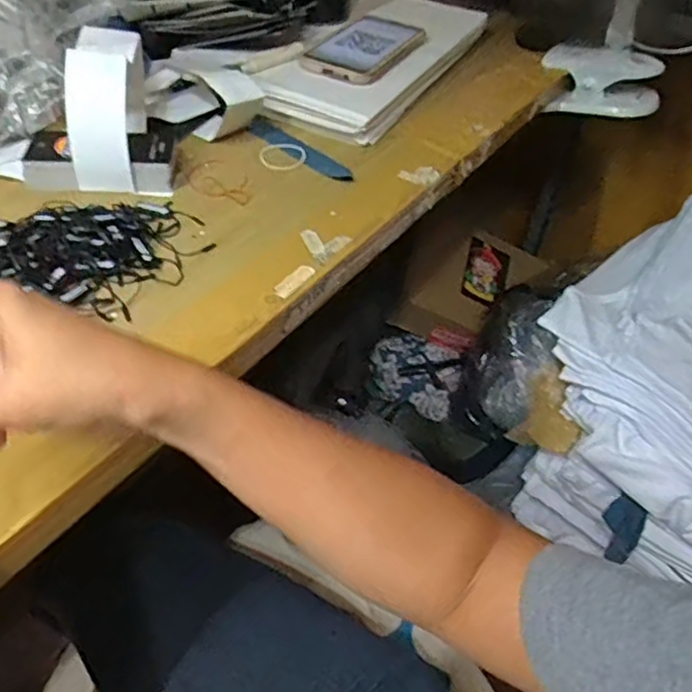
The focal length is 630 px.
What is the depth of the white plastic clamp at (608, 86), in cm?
73.6
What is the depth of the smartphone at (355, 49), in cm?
65.2
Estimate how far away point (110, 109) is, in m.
0.462
